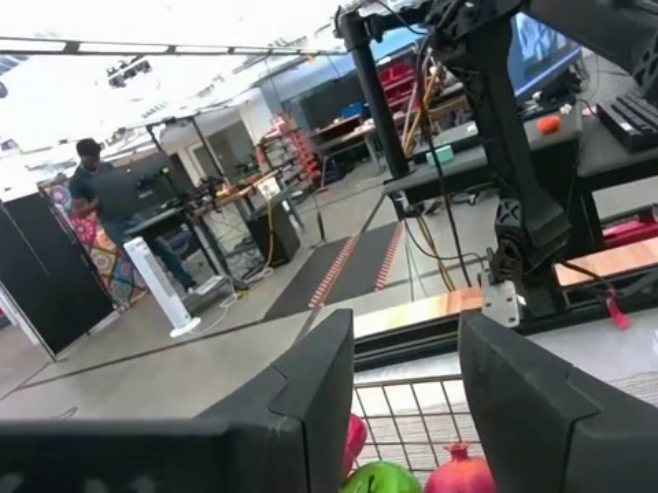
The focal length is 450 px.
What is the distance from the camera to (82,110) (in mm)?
5177

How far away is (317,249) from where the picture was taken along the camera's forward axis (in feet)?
14.851

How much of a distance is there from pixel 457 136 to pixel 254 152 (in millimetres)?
4469

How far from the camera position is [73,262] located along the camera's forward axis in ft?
17.112

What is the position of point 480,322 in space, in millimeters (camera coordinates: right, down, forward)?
(33, 17, 94)

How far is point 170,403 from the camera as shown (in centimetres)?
280.3

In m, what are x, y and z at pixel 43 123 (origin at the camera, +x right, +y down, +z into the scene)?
(-3.094, -1.333, 5.081)

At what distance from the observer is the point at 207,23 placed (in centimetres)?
479.2

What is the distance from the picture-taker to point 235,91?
17.672 ft

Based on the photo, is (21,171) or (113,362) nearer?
(113,362)

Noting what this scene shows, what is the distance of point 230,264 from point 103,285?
1744 mm

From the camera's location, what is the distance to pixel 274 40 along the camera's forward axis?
515.0cm

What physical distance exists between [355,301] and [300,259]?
1576 millimetres

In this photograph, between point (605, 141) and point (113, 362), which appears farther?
point (113, 362)

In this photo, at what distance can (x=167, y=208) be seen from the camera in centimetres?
414.9

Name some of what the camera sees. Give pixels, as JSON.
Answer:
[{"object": "basket", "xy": [406, 397]}]

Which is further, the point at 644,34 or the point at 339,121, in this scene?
the point at 339,121

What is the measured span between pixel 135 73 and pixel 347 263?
137.10 inches
